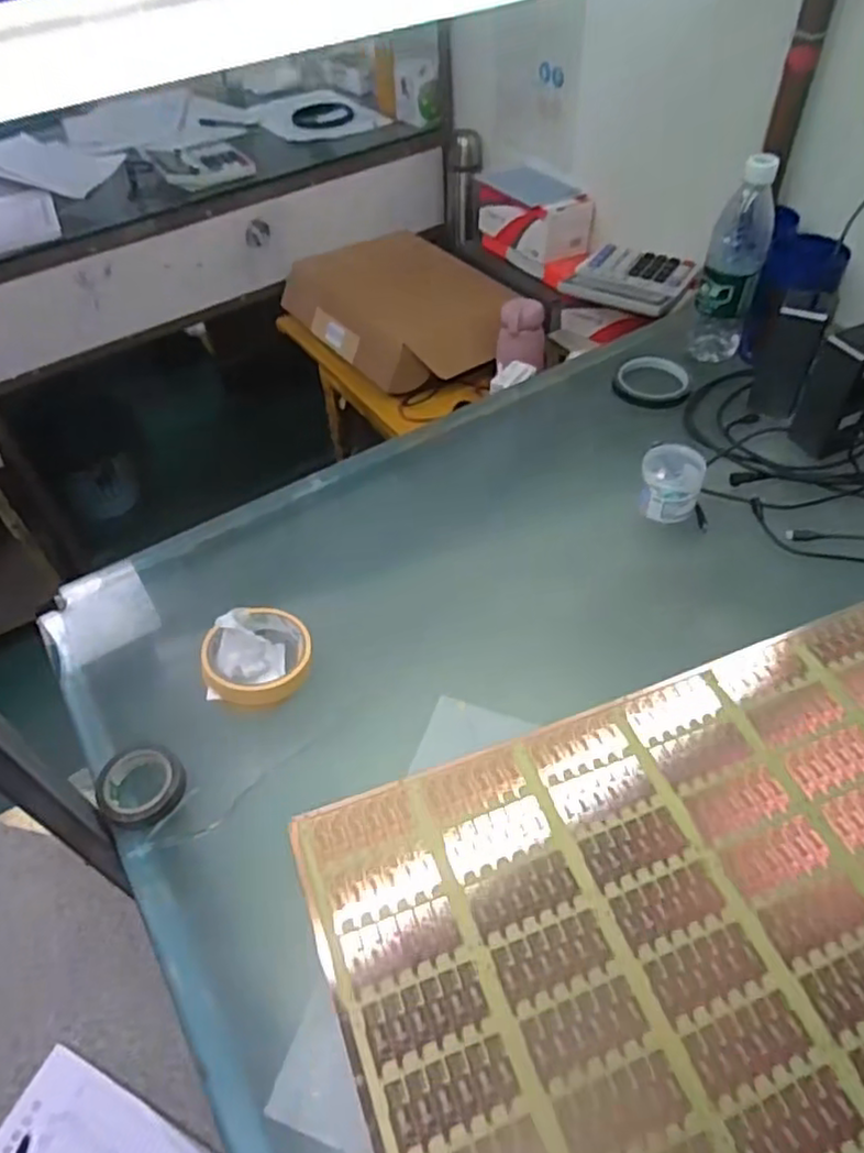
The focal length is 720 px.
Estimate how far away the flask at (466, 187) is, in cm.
139.1
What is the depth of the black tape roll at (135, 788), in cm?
56.7
